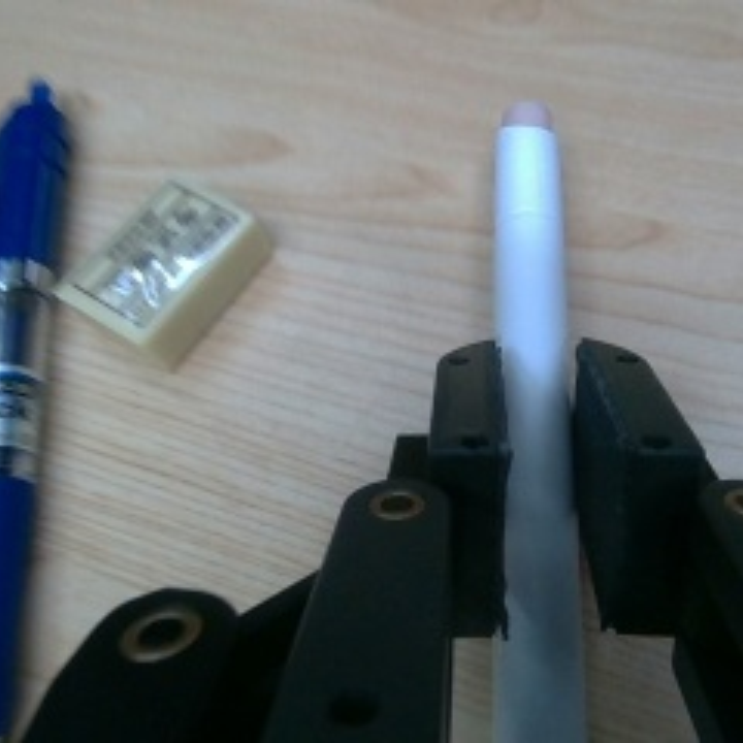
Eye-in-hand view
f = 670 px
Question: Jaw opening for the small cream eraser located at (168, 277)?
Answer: Approximately 3.2 centimeters

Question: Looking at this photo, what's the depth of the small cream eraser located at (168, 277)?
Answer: Approximately 12.1 centimeters

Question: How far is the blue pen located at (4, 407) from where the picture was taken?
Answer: Approximately 11.5 centimeters

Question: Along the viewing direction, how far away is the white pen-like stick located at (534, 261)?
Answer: Approximately 10.5 centimeters

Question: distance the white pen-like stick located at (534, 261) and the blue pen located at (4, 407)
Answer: Approximately 9.3 centimeters

